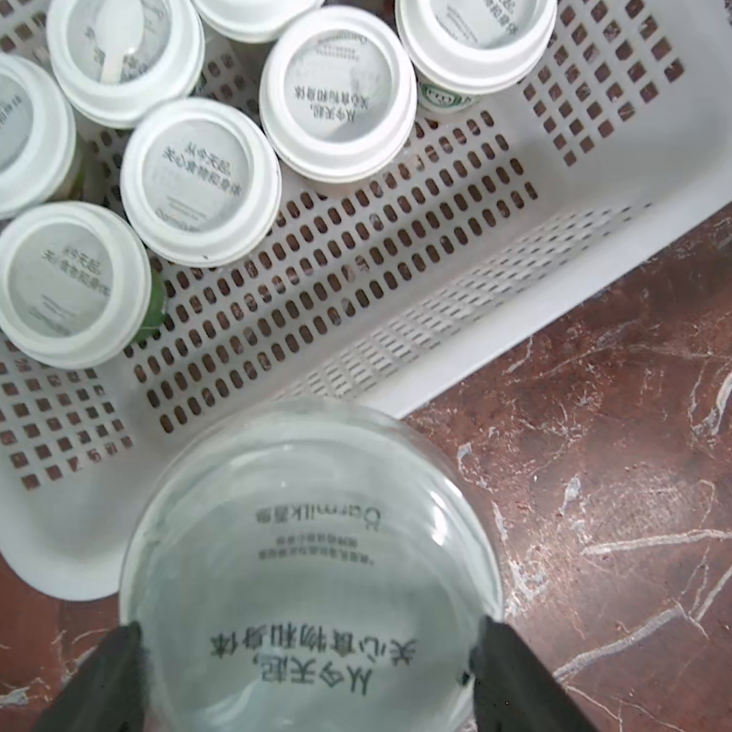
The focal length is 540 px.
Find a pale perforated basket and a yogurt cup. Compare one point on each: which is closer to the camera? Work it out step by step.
Pale perforated basket: pixel (683, 139), depth ≈ 23.0 cm
Yogurt cup: pixel (309, 545), depth ≈ 9.0 cm
Depths: 9.0 < 23.0
Closer to the camera: yogurt cup
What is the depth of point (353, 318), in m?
0.31
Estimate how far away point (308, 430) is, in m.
0.09
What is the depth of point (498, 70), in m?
0.24
